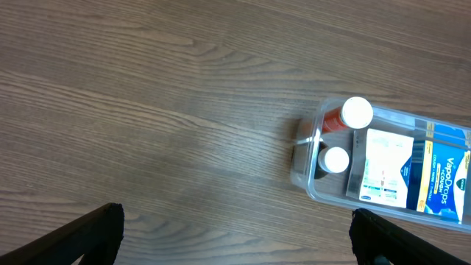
- left or right the container located at x=391, y=125: Right.
- lateral correction for the white cap located at x=357, y=109: Right.
- range to the container located at x=391, y=125: 34.8cm.
